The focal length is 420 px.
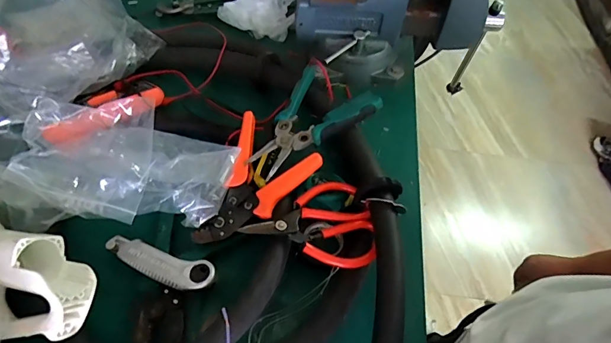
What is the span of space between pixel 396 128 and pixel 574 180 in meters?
1.312

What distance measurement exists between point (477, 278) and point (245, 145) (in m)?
1.142

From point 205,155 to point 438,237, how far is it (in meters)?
1.201

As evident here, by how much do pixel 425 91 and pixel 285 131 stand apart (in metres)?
1.416

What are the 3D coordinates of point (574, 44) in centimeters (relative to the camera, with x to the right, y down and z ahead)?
(133.2, -63.2, 207.9)

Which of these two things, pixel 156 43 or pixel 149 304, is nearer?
pixel 149 304

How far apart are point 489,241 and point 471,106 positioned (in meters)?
0.629

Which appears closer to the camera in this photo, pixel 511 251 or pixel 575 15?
pixel 511 251

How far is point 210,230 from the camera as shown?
51.9cm

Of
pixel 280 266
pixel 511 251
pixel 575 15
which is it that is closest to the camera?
pixel 280 266

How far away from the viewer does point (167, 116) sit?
2.008 ft

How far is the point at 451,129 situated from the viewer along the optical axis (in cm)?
177.1

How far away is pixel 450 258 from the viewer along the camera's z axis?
146.3 centimetres

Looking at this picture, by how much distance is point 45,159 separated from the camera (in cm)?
48.6

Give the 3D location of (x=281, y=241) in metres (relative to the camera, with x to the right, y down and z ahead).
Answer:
(-0.029, 0.084, 0.505)

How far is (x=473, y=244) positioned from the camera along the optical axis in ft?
4.961

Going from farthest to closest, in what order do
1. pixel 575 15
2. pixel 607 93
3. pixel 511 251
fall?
pixel 575 15 > pixel 607 93 > pixel 511 251

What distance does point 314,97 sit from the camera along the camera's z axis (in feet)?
2.064

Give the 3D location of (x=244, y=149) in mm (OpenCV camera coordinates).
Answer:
(-81, -29, 557)

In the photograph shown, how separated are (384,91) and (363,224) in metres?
0.278

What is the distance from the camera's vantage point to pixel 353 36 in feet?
2.253

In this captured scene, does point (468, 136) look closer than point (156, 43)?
No

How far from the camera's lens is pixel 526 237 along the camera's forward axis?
153.2 cm
